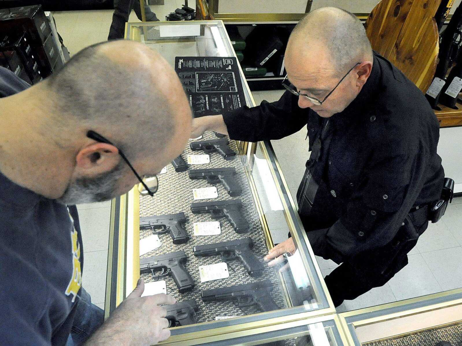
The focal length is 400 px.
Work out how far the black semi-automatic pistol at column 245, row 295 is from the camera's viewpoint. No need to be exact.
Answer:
Roughly 109 cm from the viewpoint.
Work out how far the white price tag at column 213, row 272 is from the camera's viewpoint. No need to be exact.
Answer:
Roughly 116 cm from the viewpoint.
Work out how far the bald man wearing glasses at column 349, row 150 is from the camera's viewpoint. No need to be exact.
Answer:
Roughly 109 cm from the viewpoint.
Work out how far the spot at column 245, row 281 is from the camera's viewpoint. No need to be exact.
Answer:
Roughly 113 cm from the viewpoint.
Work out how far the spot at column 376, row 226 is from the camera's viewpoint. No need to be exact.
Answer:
Roughly 106 cm from the viewpoint.
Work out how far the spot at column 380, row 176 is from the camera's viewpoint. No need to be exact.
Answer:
Roughly 101 cm from the viewpoint.
